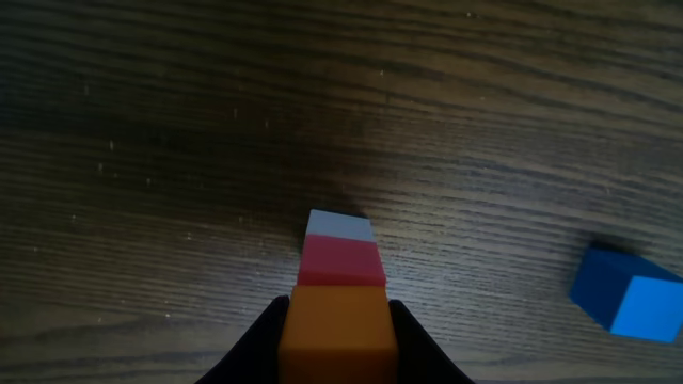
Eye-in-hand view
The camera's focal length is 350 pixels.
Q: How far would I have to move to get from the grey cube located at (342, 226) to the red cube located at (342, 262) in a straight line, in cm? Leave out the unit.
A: 3.0
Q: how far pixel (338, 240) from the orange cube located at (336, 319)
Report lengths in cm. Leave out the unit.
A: 4.5
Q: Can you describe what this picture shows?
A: A gripper holds an orange block in line with a red and a pale grey block over a dark wood-grain surface, with a blue block off to the right.
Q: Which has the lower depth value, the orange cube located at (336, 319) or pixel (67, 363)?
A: orange cube located at (336, 319)
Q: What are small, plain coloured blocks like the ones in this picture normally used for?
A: They are normally used for stacking and building.
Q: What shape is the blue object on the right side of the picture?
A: A cube
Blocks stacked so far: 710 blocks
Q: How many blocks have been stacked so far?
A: 710 blocks
